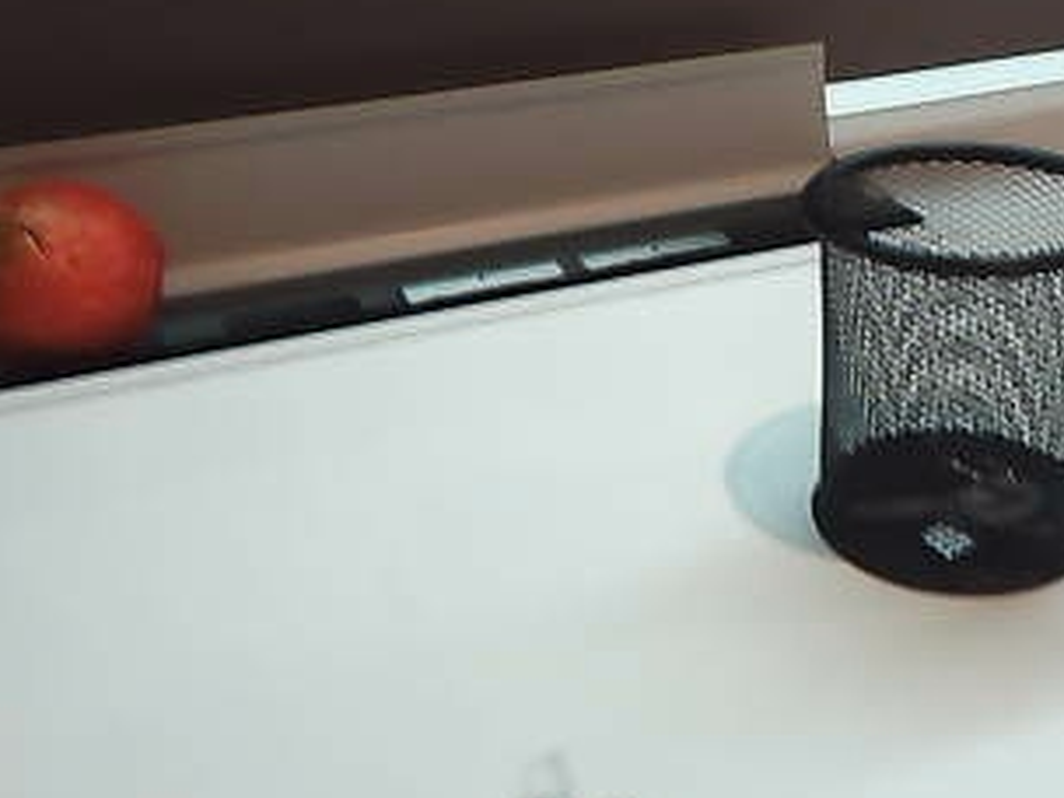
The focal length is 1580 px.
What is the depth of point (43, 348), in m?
0.555
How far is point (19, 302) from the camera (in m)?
0.549
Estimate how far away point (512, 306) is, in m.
0.600
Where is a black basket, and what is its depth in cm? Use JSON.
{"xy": [943, 397], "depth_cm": 41.0}
